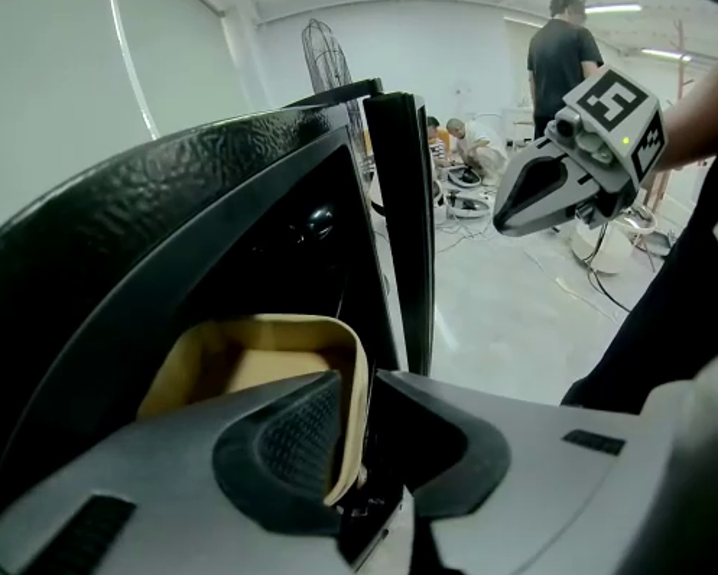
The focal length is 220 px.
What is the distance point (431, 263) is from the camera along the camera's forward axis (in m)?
0.299

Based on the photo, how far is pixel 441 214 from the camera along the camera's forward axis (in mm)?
1914

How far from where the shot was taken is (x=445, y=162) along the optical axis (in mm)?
2734

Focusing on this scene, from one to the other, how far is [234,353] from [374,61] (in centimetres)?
423.8

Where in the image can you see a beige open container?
(249, 361)

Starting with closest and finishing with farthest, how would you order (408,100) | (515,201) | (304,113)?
(304,113), (408,100), (515,201)

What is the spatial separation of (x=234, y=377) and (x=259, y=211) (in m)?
0.149

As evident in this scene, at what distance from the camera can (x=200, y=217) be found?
0.047m

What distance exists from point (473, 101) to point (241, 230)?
4.562 metres

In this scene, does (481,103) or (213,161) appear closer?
(213,161)

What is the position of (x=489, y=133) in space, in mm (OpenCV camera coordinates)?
(1701, -1930, 2158)

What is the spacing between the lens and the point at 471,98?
2684 millimetres

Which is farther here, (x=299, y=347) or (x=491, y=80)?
(x=491, y=80)

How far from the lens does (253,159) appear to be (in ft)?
0.213

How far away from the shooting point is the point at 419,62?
93.20 inches

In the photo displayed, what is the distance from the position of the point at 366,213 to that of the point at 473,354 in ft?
3.516

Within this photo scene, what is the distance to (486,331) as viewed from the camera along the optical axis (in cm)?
110.1

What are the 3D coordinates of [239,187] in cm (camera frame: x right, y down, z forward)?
(-3.9, -3.2, 6.0)

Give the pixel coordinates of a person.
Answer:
(559, 42)
